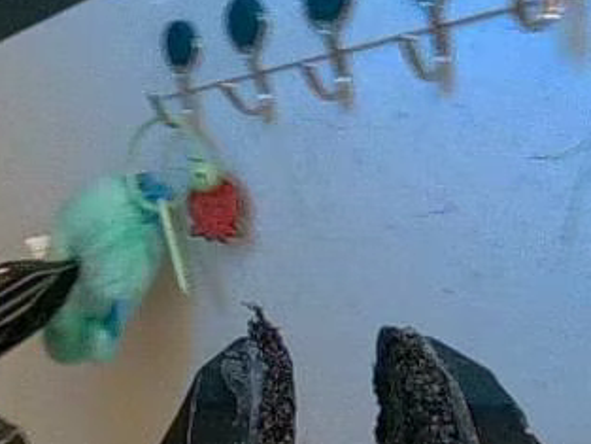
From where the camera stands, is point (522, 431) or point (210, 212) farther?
point (210, 212)

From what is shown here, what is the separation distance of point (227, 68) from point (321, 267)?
86mm

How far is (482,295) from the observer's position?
0.795 ft

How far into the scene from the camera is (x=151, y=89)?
33.8 centimetres

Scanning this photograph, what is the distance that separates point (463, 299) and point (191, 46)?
0.496 feet

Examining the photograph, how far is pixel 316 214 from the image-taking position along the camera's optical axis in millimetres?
285

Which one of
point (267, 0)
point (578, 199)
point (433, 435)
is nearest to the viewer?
point (433, 435)

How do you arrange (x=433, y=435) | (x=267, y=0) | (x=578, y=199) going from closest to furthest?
(x=433, y=435)
(x=578, y=199)
(x=267, y=0)

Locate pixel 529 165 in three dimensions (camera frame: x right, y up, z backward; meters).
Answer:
(0.065, 0.016, -0.222)

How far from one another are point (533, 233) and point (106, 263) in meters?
0.181

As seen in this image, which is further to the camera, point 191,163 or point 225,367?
point 191,163

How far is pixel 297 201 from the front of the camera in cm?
29.0

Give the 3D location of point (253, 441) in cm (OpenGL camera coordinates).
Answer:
(-0.5, -2.3, -8.0)

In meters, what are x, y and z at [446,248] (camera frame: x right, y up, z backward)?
(0.047, -0.009, -0.248)

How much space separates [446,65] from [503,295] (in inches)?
2.80

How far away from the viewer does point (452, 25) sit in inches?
9.03

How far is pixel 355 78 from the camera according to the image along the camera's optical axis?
0.260 meters

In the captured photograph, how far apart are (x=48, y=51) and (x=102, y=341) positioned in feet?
0.535

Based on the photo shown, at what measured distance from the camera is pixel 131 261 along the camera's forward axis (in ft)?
1.088

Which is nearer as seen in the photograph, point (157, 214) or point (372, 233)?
point (372, 233)

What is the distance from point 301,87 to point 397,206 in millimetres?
57

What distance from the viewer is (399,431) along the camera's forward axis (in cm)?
9.5

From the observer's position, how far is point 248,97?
29.7 centimetres
